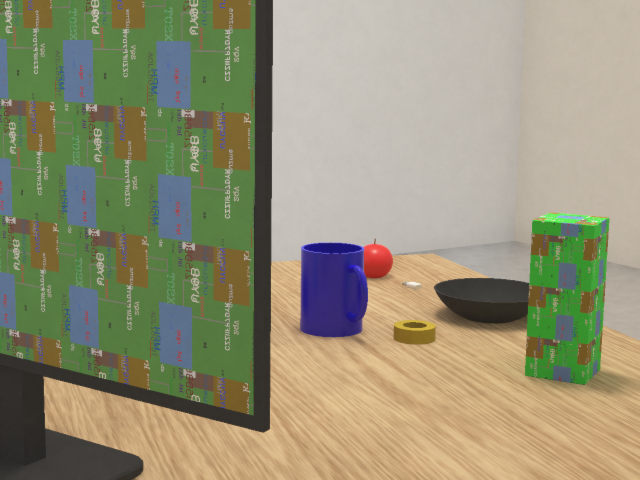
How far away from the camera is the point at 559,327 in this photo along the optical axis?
1264mm

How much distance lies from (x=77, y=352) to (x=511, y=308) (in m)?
0.76

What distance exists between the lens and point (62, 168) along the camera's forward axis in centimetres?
87.5

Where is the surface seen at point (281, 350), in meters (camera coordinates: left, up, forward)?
(0.049, -0.140, 1.385)

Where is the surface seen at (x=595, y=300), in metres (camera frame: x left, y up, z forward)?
(-0.318, -0.070, 1.265)

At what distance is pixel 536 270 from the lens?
1.27 meters

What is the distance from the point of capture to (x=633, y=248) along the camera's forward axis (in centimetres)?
509.2

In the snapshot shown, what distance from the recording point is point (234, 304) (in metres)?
0.79

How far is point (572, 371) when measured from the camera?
4.147 feet

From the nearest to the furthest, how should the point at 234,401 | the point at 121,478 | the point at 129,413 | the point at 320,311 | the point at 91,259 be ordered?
the point at 234,401, the point at 91,259, the point at 121,478, the point at 129,413, the point at 320,311

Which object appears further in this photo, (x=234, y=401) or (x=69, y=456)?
(x=69, y=456)

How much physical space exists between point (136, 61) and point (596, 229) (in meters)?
0.63

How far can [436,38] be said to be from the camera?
5272mm

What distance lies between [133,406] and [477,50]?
14.805 feet

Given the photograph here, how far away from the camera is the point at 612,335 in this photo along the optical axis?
4.865ft

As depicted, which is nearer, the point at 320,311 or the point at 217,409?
the point at 217,409

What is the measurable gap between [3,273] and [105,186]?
14.9 cm
